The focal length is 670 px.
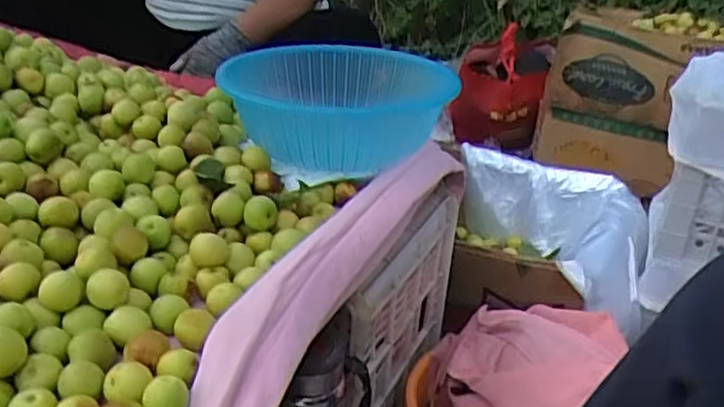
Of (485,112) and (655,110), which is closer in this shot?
(655,110)

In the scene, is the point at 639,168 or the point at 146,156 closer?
the point at 146,156

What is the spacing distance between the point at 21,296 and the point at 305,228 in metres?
0.26

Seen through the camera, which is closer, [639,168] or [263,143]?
[263,143]

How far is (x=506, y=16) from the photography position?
246.8 centimetres

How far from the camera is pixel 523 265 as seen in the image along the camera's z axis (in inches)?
39.79

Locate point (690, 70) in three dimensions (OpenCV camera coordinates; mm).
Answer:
(513, -208, 1052)

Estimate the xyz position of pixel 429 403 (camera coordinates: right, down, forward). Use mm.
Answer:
(94, 281, 943)

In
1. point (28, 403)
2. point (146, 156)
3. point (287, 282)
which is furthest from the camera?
point (146, 156)

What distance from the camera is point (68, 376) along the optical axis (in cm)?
48.2

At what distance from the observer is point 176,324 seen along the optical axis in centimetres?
55.1

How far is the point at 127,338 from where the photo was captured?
0.54 meters

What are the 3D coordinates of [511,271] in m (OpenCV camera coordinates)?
(0.227, 0.103, 1.019)

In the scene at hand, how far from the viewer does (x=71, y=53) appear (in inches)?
43.60

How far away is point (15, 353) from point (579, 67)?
1.44 meters

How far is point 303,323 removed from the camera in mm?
574

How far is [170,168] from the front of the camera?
726mm

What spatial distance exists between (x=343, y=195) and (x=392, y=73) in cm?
25.4

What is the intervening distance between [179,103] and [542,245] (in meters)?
0.81

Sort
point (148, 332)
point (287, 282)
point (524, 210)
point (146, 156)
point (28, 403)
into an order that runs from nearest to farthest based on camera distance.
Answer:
point (28, 403), point (148, 332), point (287, 282), point (146, 156), point (524, 210)

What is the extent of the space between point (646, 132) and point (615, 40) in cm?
24.2

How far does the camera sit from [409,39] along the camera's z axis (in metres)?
2.54

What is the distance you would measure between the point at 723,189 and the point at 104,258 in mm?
808
